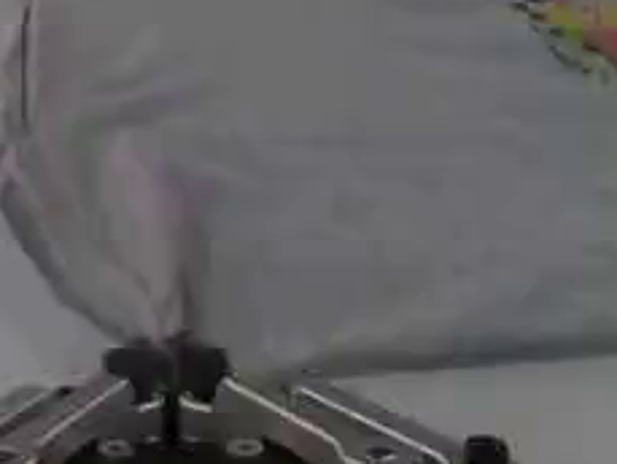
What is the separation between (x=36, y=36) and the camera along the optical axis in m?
0.376

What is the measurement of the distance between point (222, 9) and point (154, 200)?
185mm

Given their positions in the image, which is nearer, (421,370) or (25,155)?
(421,370)

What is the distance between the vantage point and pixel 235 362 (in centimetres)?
23.6

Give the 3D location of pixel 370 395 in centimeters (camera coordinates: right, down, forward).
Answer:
(1.4, 4.0, 23.7)

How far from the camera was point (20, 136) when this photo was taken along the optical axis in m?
0.304

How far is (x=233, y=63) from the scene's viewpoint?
0.383m

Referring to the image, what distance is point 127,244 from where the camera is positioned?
26.3 centimetres

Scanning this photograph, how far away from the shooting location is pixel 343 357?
247mm

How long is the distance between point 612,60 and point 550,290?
7.87 inches

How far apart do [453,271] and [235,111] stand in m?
0.111

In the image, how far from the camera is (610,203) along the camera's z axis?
13.25 inches

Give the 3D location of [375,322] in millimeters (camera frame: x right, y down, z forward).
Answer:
(17, 24, 260)

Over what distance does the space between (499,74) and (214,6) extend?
13.6 centimetres

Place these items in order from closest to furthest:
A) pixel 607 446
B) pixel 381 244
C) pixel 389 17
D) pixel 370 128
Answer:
pixel 607 446
pixel 381 244
pixel 370 128
pixel 389 17

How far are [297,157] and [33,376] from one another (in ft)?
0.465

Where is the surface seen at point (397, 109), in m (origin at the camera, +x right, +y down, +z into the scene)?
(0.034, -0.050, 0.373)

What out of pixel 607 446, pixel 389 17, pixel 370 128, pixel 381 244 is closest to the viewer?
pixel 607 446

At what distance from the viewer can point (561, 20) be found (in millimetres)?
485

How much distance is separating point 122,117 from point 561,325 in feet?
0.538

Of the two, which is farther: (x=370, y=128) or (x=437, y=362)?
(x=370, y=128)

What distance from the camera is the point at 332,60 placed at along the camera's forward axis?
0.401m

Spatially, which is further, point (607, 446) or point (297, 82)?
point (297, 82)
